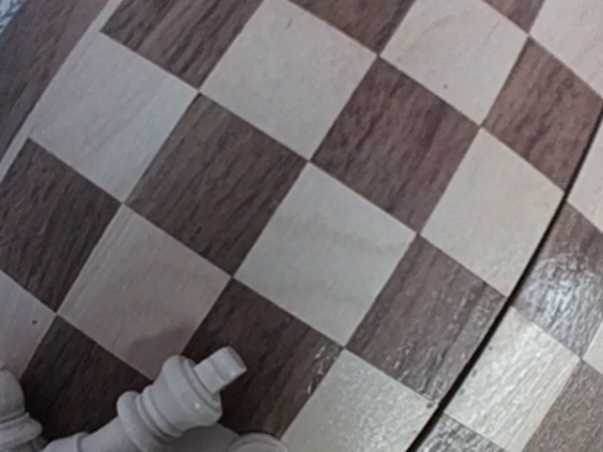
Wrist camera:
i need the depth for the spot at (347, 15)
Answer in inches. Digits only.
4.4
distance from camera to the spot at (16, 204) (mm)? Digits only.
105
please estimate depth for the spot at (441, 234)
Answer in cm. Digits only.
11.2
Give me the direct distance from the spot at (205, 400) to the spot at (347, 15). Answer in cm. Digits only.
9.2
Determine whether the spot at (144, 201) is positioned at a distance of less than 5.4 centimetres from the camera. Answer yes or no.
No.
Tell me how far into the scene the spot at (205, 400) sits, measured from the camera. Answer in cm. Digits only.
9.3
